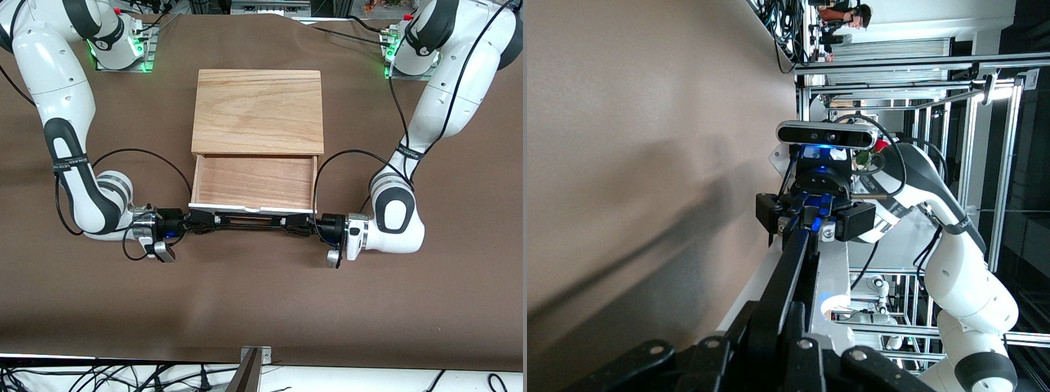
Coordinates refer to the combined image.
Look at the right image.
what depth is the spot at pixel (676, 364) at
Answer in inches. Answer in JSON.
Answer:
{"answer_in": 4.3}
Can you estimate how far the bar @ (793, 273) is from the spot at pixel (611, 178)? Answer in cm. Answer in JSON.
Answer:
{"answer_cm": 18.5}
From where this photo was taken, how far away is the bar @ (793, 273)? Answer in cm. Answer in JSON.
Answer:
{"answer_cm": 17.1}
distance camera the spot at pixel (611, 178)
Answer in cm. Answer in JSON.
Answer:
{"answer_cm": 26.1}
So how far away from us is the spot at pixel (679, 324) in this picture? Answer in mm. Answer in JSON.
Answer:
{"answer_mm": 376}
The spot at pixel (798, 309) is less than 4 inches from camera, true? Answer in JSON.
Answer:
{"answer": false}
